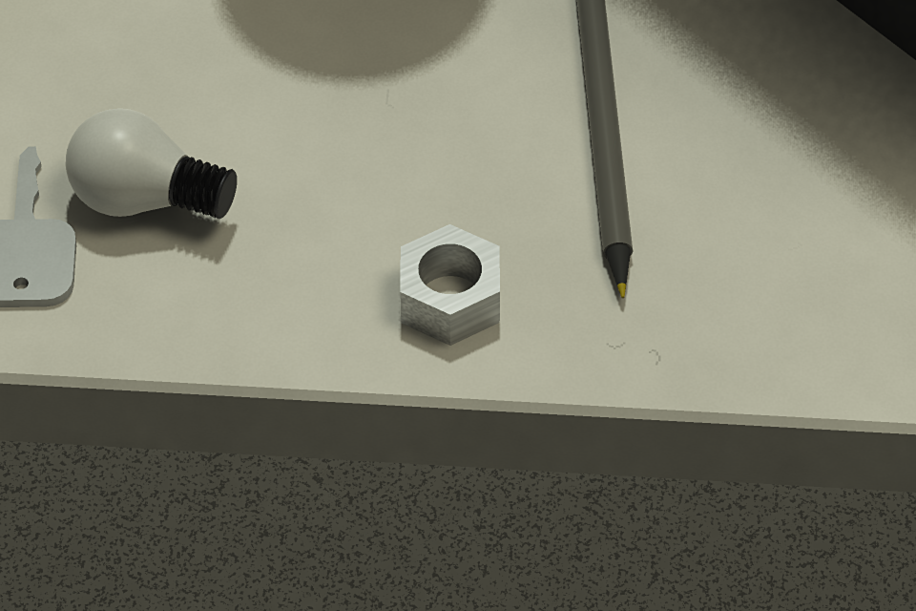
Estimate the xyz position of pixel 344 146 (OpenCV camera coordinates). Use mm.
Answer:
(-31, -43, 853)

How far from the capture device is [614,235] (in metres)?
0.824

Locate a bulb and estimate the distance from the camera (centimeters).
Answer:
(141,169), 81.8 centimeters

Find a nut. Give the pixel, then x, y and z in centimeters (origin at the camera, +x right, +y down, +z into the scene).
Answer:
(444, 261), at (-0.4, -1.2, 82.0)

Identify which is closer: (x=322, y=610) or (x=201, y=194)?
(x=201, y=194)

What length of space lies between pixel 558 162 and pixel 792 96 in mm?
69

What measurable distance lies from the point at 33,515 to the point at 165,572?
84 mm

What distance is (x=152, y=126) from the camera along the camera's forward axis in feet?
2.707

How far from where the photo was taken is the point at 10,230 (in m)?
0.831

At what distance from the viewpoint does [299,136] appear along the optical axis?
85.5 centimetres

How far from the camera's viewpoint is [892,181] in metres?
0.845

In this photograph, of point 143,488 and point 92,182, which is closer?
point 92,182

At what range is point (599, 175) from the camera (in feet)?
2.749

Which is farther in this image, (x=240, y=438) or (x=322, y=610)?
(x=322, y=610)

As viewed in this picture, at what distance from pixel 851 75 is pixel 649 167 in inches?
2.60

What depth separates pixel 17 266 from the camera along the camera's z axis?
824 millimetres

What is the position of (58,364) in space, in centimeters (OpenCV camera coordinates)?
(-10.3, 1.5, 80.9)

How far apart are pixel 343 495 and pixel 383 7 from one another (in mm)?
884

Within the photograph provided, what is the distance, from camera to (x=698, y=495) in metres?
1.746
